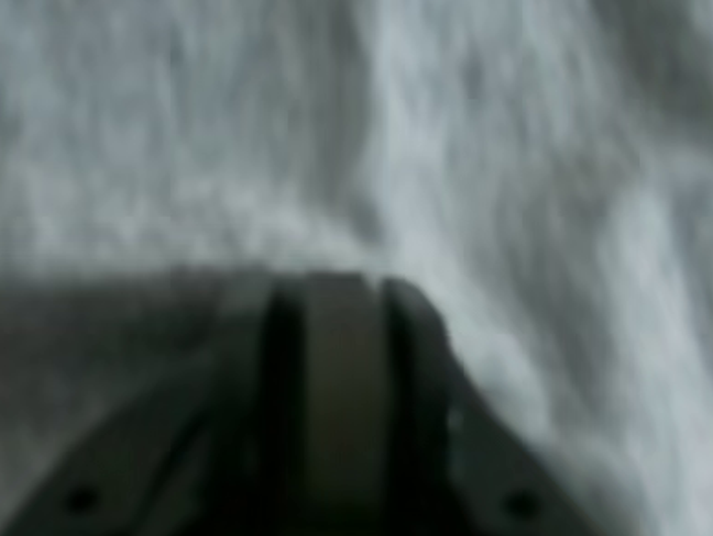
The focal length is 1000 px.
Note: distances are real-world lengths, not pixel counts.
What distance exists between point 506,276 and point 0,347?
0.062 metres

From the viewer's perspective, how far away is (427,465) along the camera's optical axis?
0.089 metres

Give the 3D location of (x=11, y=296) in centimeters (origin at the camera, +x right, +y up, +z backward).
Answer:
(-4.0, -0.3, -11.3)

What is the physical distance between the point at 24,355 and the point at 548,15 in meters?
0.081

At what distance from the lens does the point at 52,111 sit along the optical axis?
4.77 inches

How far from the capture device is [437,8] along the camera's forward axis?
0.446ft

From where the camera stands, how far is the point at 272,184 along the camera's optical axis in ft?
0.407

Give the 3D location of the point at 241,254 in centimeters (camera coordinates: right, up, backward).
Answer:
(-1.4, 0.1, -12.0)

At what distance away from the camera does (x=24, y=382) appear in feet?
0.363

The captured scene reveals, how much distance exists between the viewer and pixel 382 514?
0.088 meters

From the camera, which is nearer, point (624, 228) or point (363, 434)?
point (363, 434)

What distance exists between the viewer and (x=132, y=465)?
8.4 centimetres

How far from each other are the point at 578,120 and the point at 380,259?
3.4cm

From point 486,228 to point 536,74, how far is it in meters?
0.023

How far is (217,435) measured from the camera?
89 millimetres

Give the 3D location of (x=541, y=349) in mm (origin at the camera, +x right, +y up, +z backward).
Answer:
(23, -11, -126)

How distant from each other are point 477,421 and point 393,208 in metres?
0.040

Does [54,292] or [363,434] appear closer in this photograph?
[363,434]

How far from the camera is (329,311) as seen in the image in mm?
99

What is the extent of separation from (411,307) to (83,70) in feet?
0.172
